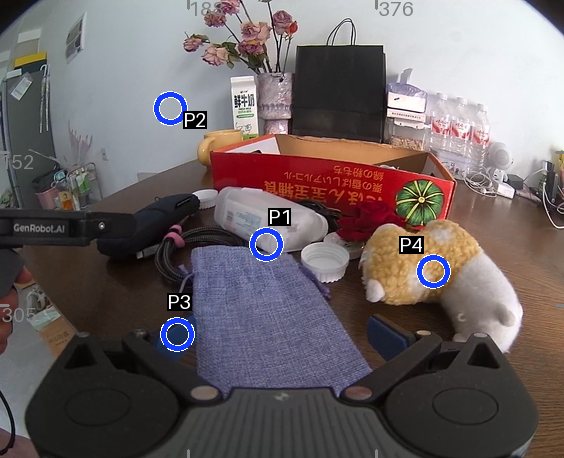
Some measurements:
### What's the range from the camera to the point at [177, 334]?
10.3 cm

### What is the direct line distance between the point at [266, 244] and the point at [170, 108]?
109.6 cm

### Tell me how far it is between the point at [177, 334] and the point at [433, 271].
16.0 cm

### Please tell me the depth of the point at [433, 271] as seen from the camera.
15.9 cm

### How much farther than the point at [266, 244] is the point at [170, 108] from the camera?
74.1 cm

